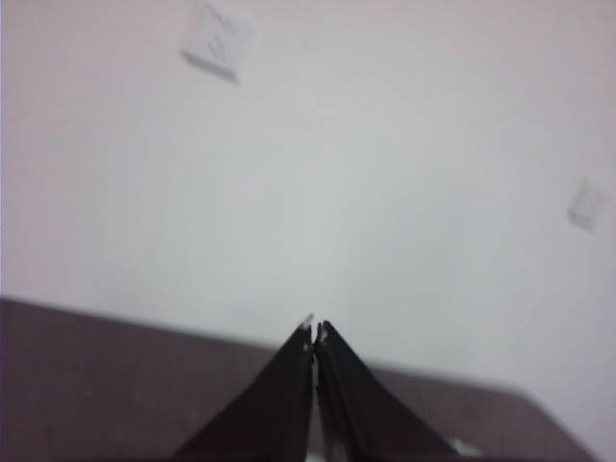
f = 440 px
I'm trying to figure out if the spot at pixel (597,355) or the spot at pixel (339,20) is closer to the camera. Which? The spot at pixel (339,20).
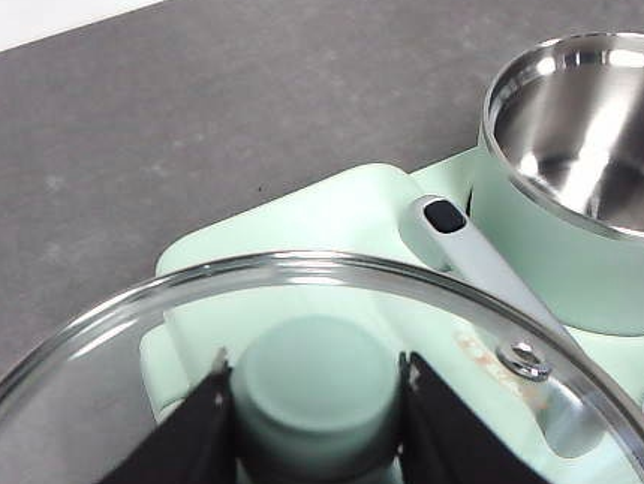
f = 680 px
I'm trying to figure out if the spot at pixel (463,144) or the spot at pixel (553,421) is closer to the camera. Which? The spot at pixel (553,421).
